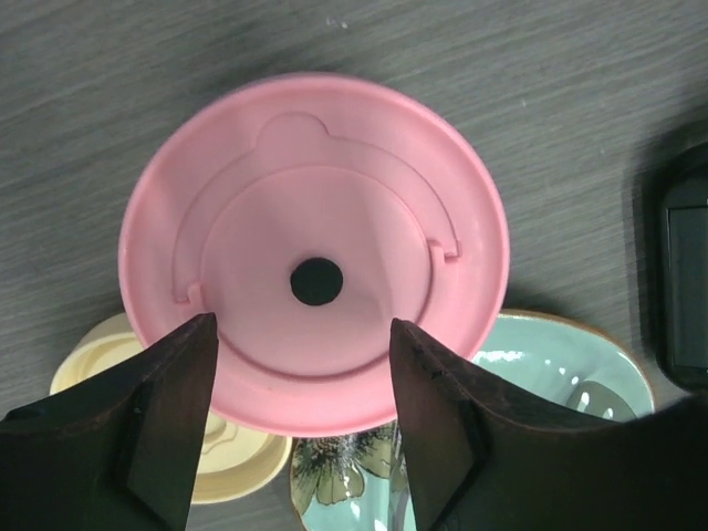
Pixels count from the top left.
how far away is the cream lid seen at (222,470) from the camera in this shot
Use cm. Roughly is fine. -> 25
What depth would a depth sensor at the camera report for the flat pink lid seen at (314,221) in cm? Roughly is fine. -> 14
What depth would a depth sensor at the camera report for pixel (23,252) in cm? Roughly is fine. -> 21
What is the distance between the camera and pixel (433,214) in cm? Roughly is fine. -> 15
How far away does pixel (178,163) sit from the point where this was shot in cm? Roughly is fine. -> 13
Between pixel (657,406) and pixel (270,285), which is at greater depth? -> pixel (657,406)
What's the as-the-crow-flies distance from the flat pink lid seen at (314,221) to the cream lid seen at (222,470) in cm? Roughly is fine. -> 17
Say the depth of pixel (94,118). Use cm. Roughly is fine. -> 19
